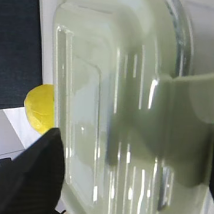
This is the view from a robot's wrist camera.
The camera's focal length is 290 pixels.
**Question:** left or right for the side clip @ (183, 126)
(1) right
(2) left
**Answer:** (1) right

